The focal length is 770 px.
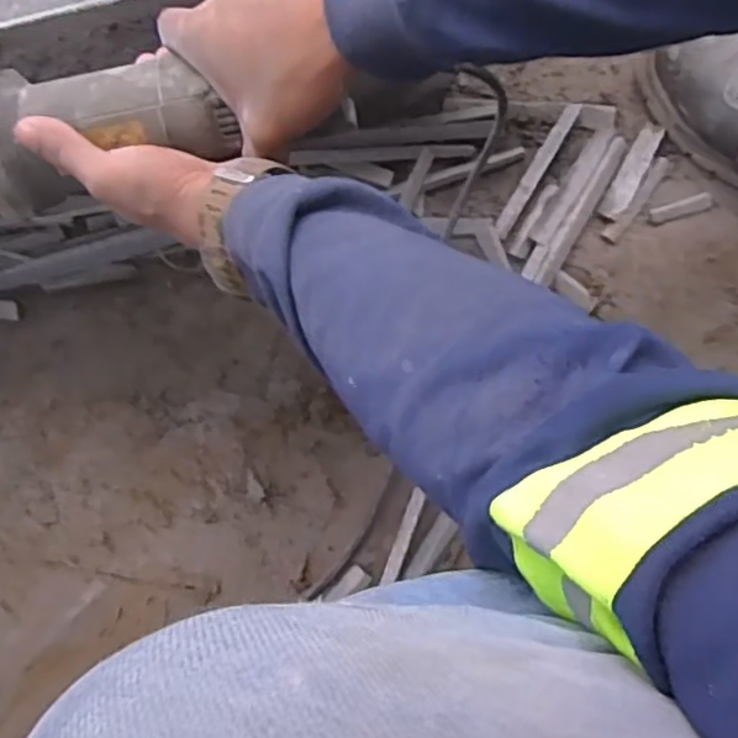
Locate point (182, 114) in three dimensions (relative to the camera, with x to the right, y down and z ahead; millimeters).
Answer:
(-100, -136, 409)

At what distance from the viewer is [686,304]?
63.2 centimetres

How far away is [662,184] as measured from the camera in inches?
25.34

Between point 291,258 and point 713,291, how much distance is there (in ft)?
1.429

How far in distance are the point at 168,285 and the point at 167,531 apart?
0.202m

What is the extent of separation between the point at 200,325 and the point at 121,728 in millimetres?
530

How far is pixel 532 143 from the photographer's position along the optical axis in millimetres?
660

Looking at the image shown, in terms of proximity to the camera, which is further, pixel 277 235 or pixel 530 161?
pixel 530 161

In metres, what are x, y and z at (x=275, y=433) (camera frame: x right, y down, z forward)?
(-0.074, 0.051, 0.608)

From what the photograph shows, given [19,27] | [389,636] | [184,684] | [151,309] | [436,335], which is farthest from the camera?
[151,309]

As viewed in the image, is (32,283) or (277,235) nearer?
(277,235)

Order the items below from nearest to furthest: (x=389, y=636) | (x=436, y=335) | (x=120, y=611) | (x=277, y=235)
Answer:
(x=389, y=636) → (x=436, y=335) → (x=277, y=235) → (x=120, y=611)

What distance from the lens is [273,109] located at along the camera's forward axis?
0.377 metres

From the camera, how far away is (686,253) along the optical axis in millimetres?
637

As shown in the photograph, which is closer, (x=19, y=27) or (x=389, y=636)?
(x=389, y=636)

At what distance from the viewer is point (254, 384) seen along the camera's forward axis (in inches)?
24.61

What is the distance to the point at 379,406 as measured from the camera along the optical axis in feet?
0.923

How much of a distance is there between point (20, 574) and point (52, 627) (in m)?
0.050

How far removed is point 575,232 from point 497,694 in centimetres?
54.0

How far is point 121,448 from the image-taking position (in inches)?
24.21

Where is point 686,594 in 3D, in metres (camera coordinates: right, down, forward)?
(0.068, 0.049, 0.165)

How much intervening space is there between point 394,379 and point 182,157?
0.199 meters

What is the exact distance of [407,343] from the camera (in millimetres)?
278
